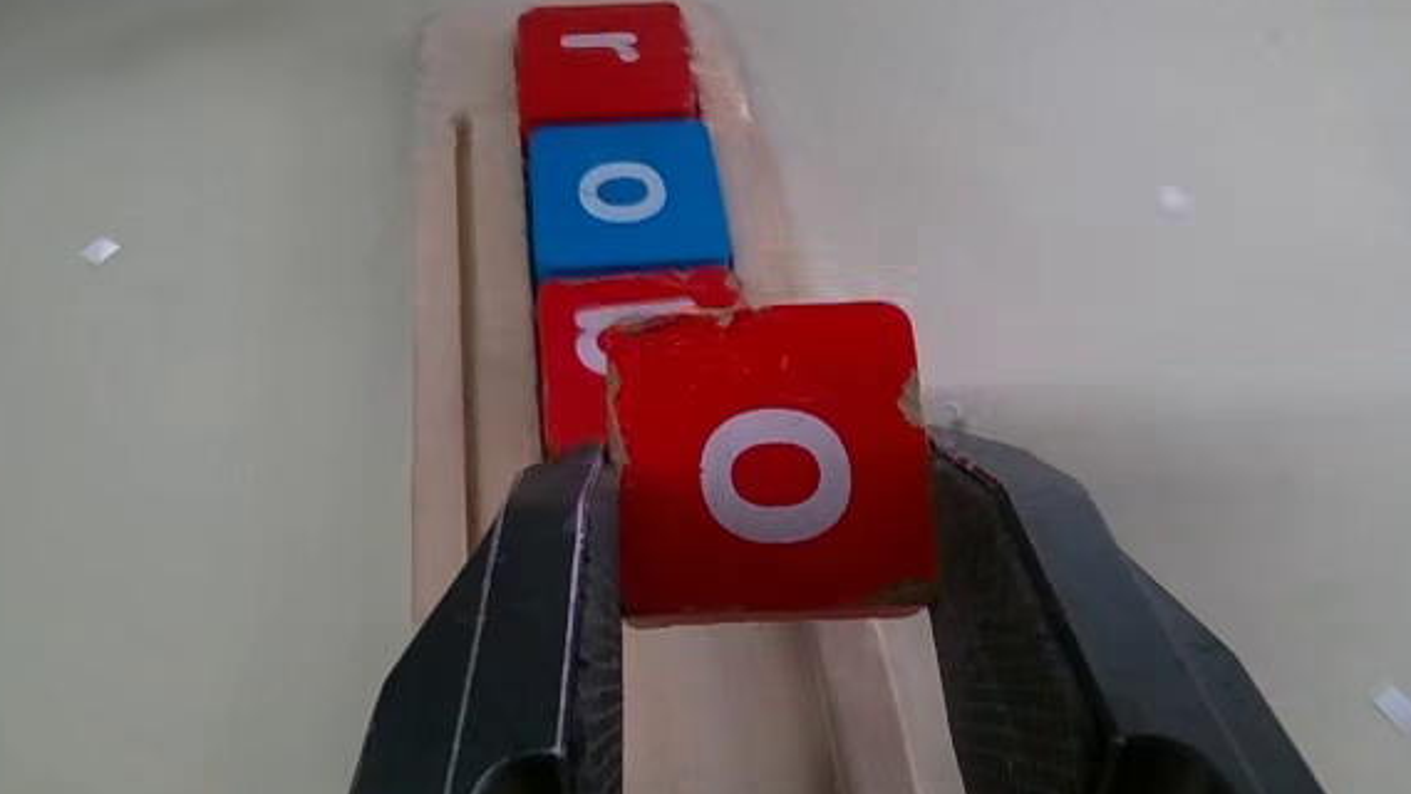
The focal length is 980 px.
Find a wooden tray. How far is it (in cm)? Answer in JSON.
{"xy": [769, 785], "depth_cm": 11.9}
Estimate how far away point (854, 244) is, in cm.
17.0
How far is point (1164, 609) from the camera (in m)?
0.065
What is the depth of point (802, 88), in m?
0.189
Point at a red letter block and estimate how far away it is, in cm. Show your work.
Location: (611, 63)
Endpoints: (517, 73), (687, 53)
Size in pixels = √((687 − 517)² + (73 − 53)²) = 171 px
True size ≈ 3.1 cm
Depth = focal length × true size / size in pixels = 980 × 3.1 / 171 = 17.8 cm
